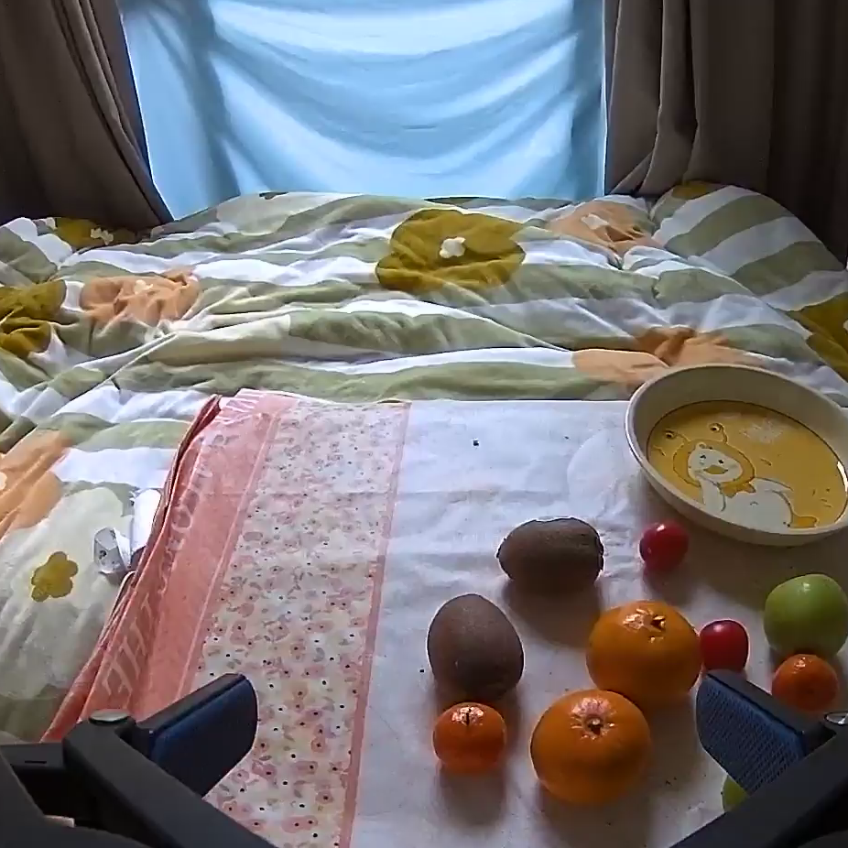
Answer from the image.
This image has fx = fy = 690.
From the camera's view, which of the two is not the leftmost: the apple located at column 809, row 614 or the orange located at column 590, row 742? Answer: the apple
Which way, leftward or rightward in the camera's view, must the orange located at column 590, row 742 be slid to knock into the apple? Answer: rightward
